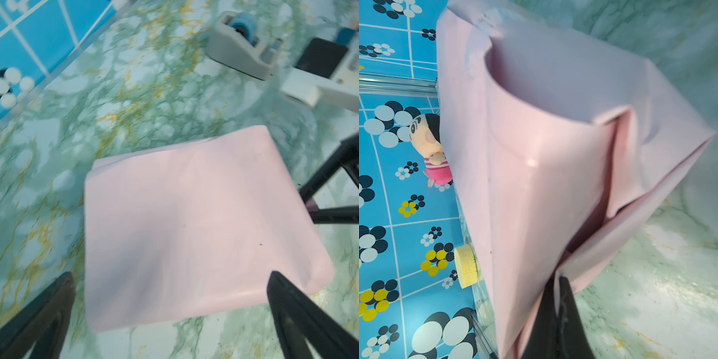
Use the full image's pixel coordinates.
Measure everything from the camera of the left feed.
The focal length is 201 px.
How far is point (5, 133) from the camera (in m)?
0.323
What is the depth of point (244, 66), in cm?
33.9
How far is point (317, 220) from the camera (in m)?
0.188
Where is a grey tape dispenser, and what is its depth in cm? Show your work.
Pixel: (240, 46)
Endpoints: (211, 28), (277, 56)
Size in pixels = sqrt((277 - 211)^2 + (56 - 28)^2) = 72 px
True size ≈ 11.5 cm
Depth = focal length * true size / size in pixels = 201 * 11.5 / 72 = 32.1 cm
